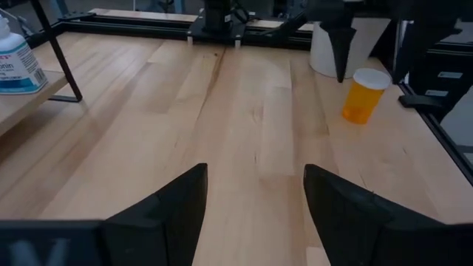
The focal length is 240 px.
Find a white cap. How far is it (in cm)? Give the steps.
Pixel: (370, 77)
Endpoints: (355, 73), (389, 84)
Span in pixels = √((389 − 355)² + (84 − 73)²) = 36 px
Physical span ≈ 4.4 cm
Distance = focal length × physical span / span in pixels = 240 × 4.4 / 36 = 29.3 cm
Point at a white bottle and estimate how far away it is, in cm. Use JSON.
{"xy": [24, 80], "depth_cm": 28.3}
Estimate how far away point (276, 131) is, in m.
0.331
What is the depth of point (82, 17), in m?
0.589
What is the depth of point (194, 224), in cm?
8.3
